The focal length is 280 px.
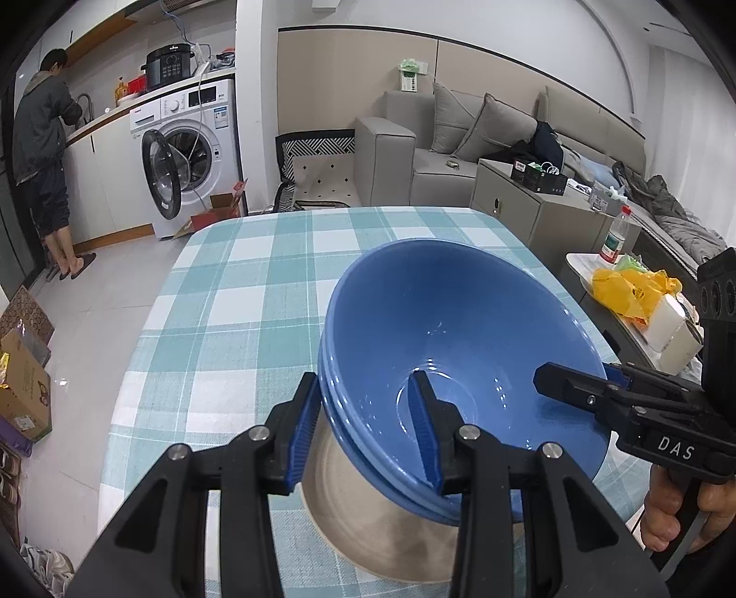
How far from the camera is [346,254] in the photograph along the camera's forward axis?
0.458 metres

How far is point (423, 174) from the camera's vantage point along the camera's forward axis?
46.27 inches

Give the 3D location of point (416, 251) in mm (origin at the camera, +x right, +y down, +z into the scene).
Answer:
(33, -35, 178)

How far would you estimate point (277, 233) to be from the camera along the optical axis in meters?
0.503

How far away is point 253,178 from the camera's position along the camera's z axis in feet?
4.239

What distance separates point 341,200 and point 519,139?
3.851 feet

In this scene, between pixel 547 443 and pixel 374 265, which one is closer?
pixel 547 443

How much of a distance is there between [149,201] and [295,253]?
56.23 inches

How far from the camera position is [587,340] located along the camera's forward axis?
144 millimetres

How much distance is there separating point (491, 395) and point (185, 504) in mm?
194

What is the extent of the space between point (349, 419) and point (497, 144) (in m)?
1.674

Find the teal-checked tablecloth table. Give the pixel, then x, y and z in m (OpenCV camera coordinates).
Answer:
(239, 294), at (-0.179, -0.016, 0.373)

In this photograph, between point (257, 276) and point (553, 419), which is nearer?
point (553, 419)

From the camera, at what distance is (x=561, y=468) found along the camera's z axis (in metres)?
0.056

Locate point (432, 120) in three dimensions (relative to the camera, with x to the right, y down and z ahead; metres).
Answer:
(0.429, -1.197, 1.504)

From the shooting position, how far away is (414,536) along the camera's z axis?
0.155 m

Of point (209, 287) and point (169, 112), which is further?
point (169, 112)

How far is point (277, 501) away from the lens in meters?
0.186
